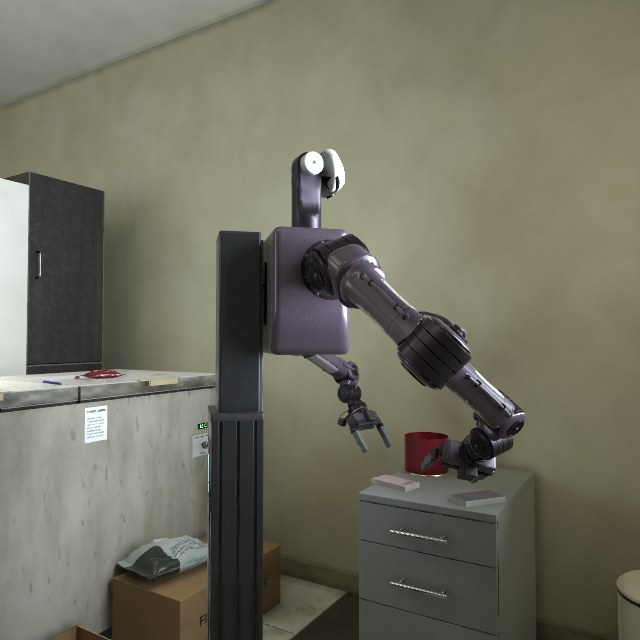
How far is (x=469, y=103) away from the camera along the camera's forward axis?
6.973 ft

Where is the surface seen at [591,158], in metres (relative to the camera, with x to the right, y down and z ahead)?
(0.938, -0.558, 1.898)

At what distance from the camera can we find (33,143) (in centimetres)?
363.7

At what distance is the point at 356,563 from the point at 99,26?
2.92 metres

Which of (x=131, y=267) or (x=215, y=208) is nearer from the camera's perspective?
(x=215, y=208)

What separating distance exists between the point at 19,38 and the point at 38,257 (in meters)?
1.33

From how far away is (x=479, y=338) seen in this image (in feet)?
6.83

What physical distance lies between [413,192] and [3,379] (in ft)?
5.83

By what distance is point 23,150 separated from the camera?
3695 millimetres

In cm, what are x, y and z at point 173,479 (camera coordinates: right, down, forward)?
(-59.3, 64.5, 222.3)

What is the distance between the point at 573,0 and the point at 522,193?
0.69m

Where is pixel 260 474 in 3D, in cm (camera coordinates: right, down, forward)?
(-12.7, 32.9, 117.0)

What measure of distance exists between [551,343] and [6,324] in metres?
2.25

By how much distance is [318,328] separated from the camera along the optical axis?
1152mm

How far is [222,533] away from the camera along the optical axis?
1.15m

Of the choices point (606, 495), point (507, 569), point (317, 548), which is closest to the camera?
point (507, 569)

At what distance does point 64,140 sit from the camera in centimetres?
346.2

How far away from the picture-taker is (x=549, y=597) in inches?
76.05

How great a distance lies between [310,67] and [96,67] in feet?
5.10

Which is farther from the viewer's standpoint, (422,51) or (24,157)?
(24,157)

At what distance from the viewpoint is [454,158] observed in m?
2.15

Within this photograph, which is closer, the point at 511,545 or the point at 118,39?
the point at 511,545

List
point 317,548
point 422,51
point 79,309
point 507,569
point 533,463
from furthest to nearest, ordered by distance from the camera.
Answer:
point 79,309, point 317,548, point 422,51, point 533,463, point 507,569
